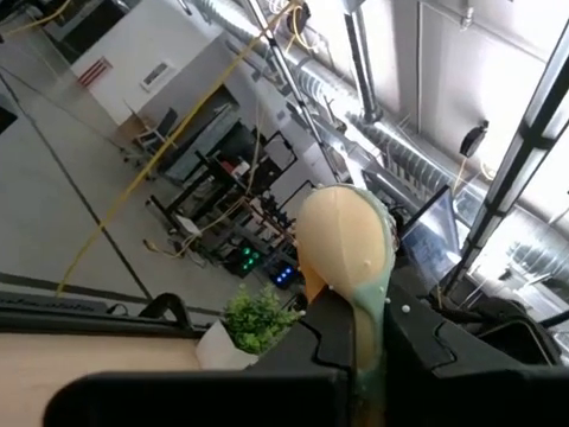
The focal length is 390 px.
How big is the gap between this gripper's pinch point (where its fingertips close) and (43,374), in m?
0.388

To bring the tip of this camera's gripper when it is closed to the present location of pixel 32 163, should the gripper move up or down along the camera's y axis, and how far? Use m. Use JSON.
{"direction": "up", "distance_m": 0.415}

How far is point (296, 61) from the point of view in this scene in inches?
192.05

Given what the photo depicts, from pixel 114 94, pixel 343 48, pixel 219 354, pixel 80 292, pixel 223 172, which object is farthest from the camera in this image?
pixel 114 94

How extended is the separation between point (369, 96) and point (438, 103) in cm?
84.5

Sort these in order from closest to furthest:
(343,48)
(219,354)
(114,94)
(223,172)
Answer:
(219,354)
(343,48)
(223,172)
(114,94)

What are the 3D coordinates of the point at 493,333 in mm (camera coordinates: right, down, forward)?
(146, 84, 253)

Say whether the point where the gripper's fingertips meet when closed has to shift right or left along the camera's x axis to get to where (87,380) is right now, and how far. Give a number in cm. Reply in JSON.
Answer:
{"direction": "left", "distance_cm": 3.8}

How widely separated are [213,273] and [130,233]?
134.4 cm

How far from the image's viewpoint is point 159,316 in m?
0.658

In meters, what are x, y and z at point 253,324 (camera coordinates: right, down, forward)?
(-0.047, 0.172, 0.600)

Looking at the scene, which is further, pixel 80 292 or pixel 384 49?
pixel 384 49

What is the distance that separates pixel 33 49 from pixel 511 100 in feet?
19.772

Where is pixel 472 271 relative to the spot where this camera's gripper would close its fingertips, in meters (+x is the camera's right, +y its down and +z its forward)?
(2.211, 0.661, 4.253)

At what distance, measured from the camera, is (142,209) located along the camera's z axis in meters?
4.499

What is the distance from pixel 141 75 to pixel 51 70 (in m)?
1.145

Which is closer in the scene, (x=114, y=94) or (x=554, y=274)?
(x=554, y=274)

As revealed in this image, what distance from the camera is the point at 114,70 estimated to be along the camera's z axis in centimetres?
576.4

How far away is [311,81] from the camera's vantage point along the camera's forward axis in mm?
4918

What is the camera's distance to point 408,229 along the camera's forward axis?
1126mm

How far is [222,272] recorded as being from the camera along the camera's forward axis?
507.0cm

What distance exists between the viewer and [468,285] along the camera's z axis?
4414mm

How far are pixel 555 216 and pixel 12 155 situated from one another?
4.555 m

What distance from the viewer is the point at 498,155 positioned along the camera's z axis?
3433 millimetres

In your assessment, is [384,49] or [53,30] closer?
[384,49]

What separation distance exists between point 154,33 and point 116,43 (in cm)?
56.5

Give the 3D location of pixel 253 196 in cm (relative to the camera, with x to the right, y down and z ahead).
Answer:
(-38.6, -21.9, 494.9)
